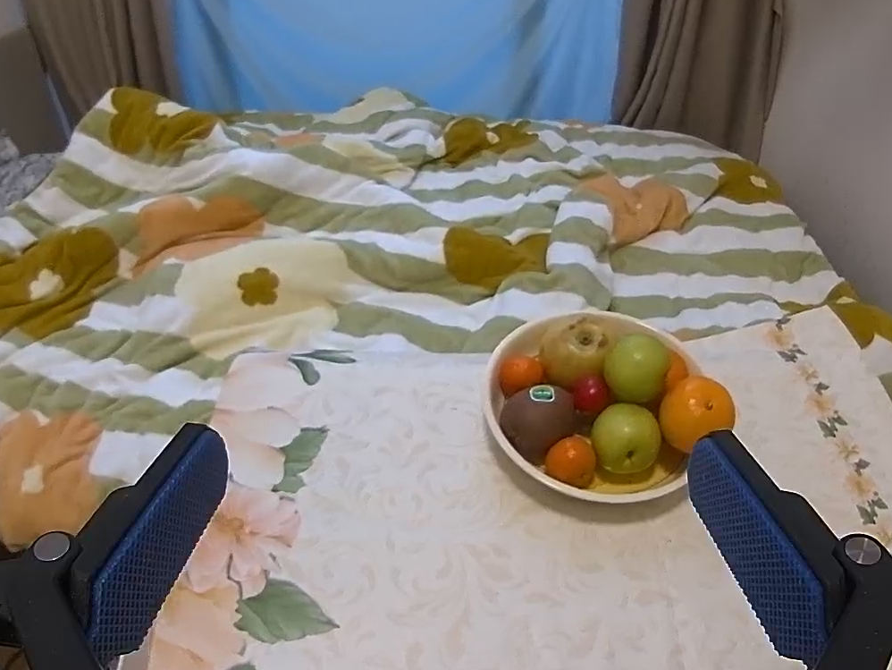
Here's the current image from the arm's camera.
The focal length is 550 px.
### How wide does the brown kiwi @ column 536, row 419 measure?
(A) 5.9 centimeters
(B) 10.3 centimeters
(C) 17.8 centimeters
(A) 5.9 centimeters

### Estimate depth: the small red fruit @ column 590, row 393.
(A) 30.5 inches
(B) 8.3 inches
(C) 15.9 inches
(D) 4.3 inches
(C) 15.9 inches

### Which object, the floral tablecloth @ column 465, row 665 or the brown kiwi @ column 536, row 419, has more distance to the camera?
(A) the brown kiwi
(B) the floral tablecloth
(A) the brown kiwi

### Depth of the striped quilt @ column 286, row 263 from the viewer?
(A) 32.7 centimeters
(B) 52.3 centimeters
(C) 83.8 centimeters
(C) 83.8 centimeters

